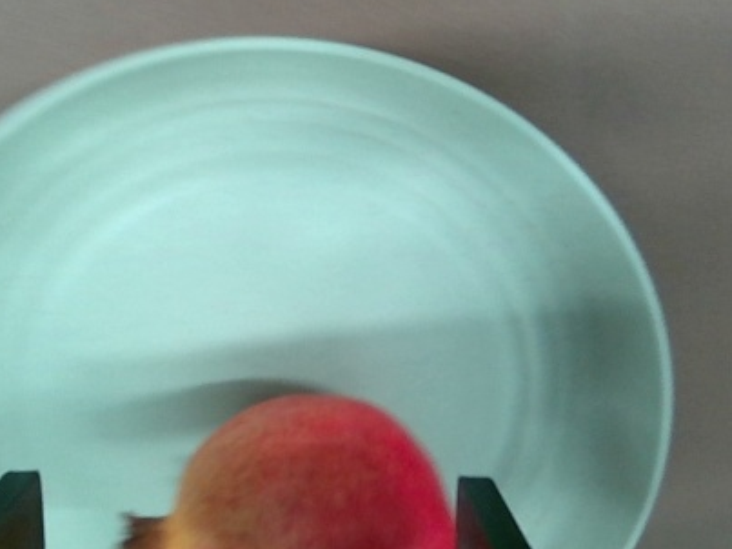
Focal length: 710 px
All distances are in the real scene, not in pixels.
Operator: Can you estimate how far pixel (64, 484) is from pixel (111, 453)? Say it as you would aloud.
Robot: two centimetres
Operator: How far back from the lens is pixel (255, 109)? Say it as you would aloud.
Robot: eighteen centimetres
Operator: Straight-line distance, pixel (458, 219) to pixel (255, 109)? Say it as you would aloud.
Robot: six centimetres
Operator: distance from pixel (142, 491) to pixel (527, 435)? Say it as you would aloud.
Robot: twelve centimetres
Operator: Pick the farther one: pixel (195, 139) or pixel (64, 484).
Robot: pixel (64, 484)
Operator: What depth would a depth sensor at the camera report for pixel (458, 219)? Say it as you would aloud.
Robot: twenty centimetres
